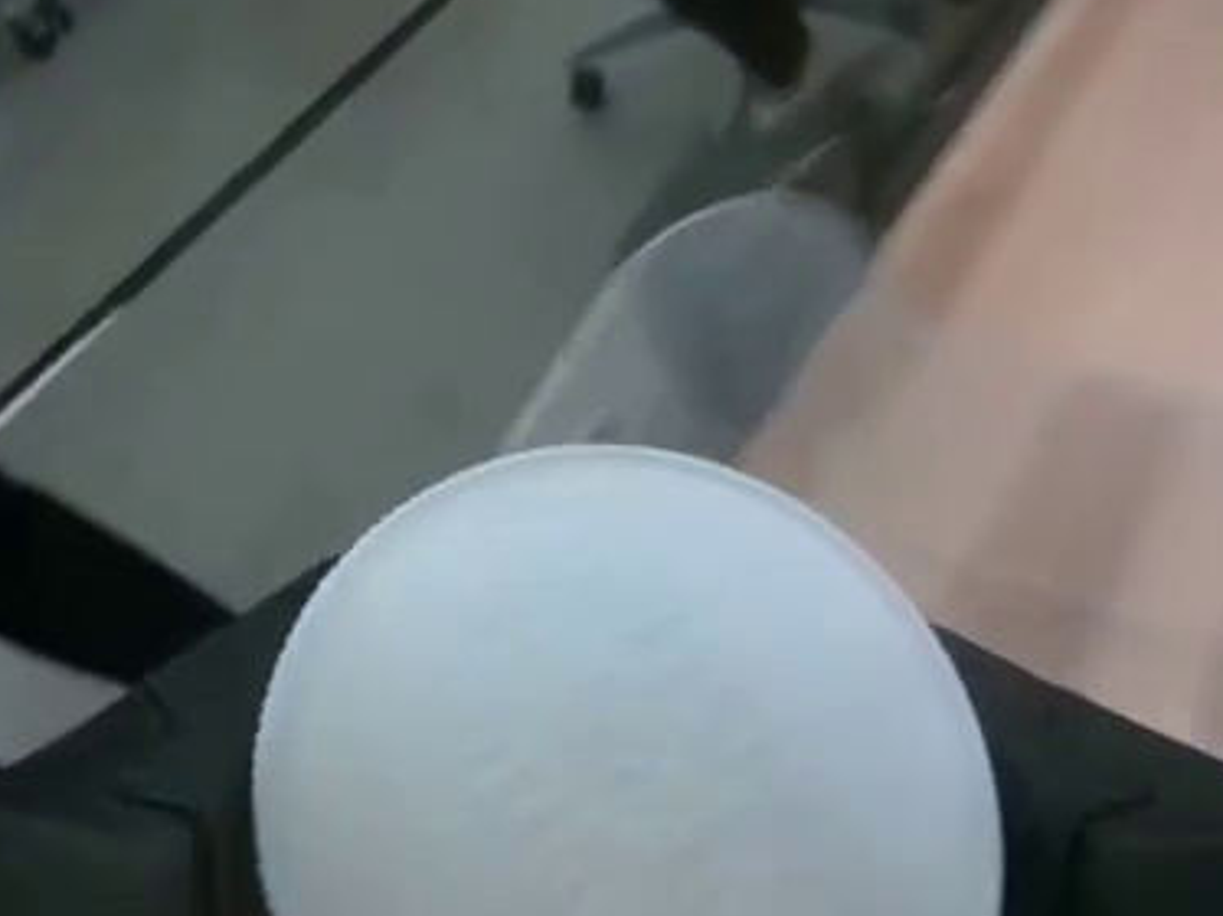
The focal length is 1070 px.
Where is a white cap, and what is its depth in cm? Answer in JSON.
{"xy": [622, 760], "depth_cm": 6.5}
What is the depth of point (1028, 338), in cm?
24.1
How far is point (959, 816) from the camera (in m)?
0.063
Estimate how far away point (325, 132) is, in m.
2.004
